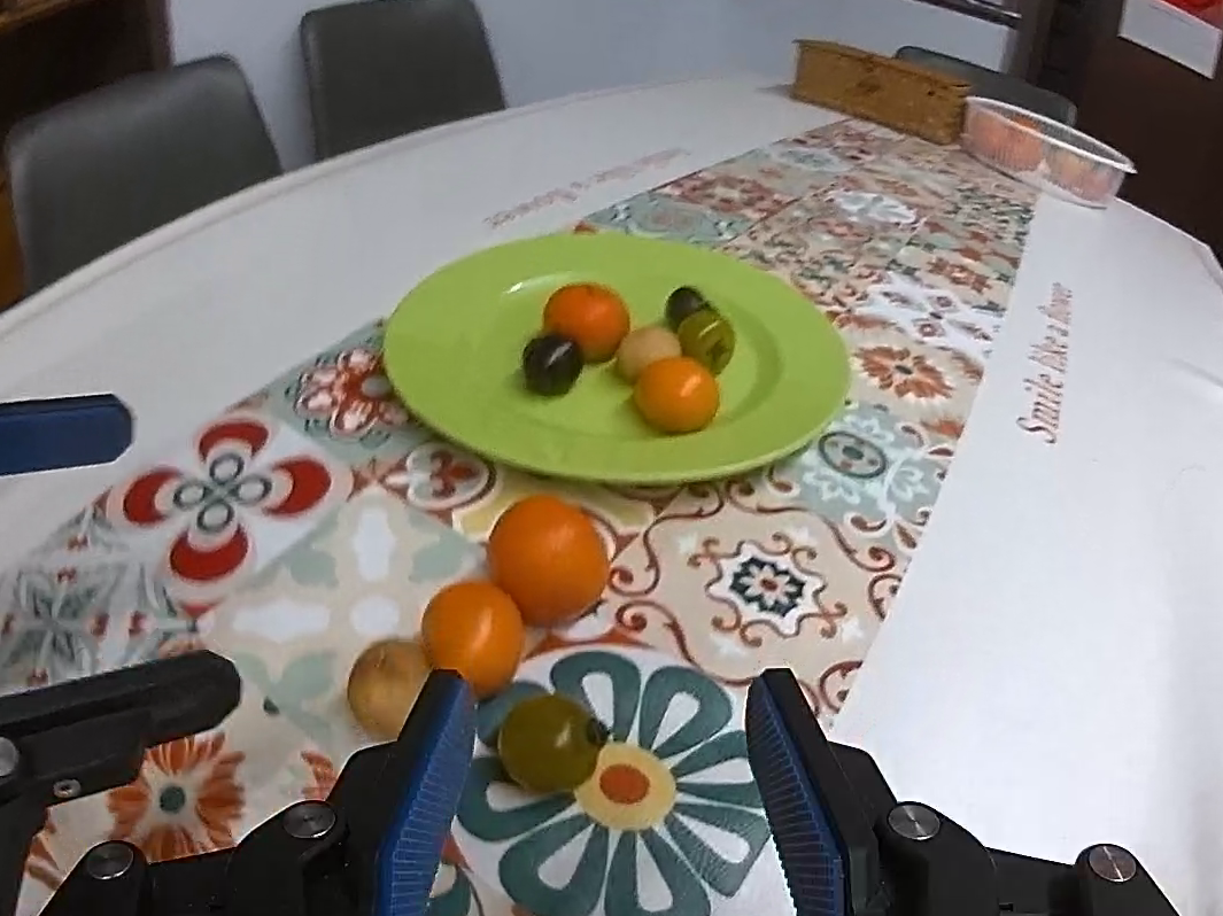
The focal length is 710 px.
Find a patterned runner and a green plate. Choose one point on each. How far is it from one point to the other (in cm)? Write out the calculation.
Patterned runner: pixel (296, 535), depth ≈ 25.0 cm
Green plate: pixel (456, 338), depth ≈ 33.5 cm
Difference in the image plane ≈ 10.2 cm
Depth difference = 33.5 - 25.0 = 8.5 cm
Straight-line distance = √(difference in the image plane² + depth difference²) = √(10.2² + 8.5²) = 13.3 cm
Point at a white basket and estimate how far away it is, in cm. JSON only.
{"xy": [1043, 152], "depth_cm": 73.5}
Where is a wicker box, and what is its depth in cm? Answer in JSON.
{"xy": [844, 79], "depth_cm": 86.8}
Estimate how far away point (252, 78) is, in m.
0.864
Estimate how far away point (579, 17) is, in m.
1.369
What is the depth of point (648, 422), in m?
0.298
